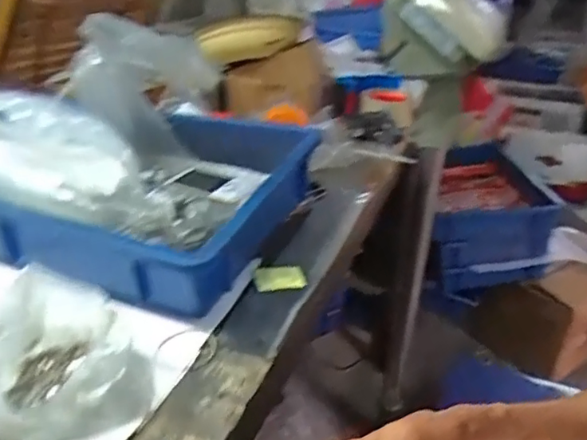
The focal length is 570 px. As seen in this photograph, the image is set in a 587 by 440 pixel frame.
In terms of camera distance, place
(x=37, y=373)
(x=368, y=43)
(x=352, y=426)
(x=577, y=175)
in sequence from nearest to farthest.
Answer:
(x=37, y=373) < (x=352, y=426) < (x=368, y=43) < (x=577, y=175)

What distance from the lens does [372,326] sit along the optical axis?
134.6 centimetres

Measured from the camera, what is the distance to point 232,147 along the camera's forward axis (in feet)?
2.352

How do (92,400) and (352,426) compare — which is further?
(352,426)

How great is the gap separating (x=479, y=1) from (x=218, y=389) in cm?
72.6

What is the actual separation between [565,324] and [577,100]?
1.563 metres

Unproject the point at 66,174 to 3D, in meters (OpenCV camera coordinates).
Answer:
(-0.231, -0.047, 0.577)

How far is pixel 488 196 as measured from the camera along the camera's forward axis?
5.143ft

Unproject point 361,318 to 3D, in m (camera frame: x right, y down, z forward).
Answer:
(0.158, 0.229, 1.318)

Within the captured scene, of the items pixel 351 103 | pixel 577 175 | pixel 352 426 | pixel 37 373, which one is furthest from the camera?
pixel 577 175

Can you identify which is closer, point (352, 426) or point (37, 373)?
point (37, 373)

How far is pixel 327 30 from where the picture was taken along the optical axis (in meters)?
1.557

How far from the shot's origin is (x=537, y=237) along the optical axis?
4.528 feet

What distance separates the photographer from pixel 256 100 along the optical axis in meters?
1.072

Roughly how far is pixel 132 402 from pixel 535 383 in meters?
1.229

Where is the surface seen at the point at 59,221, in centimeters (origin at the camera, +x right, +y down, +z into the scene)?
(-21.1, 0.2, 51.2)

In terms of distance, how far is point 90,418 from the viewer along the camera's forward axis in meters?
0.360

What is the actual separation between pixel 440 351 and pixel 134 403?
41.83 inches

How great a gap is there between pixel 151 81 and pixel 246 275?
0.501m

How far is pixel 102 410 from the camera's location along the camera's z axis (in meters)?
0.364

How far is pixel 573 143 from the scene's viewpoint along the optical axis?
2478 mm

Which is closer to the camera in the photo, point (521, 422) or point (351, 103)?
point (521, 422)
